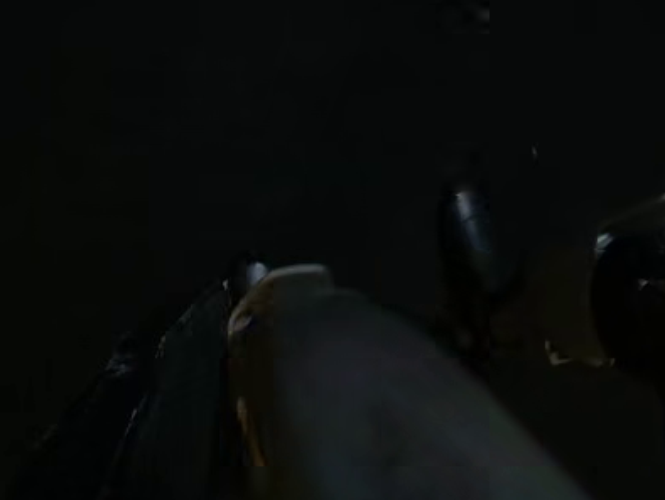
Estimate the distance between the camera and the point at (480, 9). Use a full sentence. The distance between the lens and the point at (480, 9) is 69.3 centimeters.
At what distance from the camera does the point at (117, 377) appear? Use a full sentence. The camera is separated from the point at (117, 377) by 8.3 centimeters.
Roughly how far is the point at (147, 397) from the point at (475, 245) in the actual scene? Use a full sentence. The real-world distance between the point at (147, 397) and the point at (475, 245) is approximately 58.8 centimeters.
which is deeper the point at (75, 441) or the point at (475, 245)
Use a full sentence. Out of the point at (75, 441) and the point at (475, 245), the one further from the camera is the point at (475, 245).
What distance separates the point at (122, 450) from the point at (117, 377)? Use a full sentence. A string stretched from the point at (122, 450) to the point at (117, 377) would measure 1.2 centimeters.
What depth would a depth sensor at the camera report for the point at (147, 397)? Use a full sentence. In camera coordinates, the point at (147, 397) has a depth of 7.9 centimeters.
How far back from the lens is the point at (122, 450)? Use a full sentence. From the lens, the point at (122, 450) is about 7.3 centimeters away.
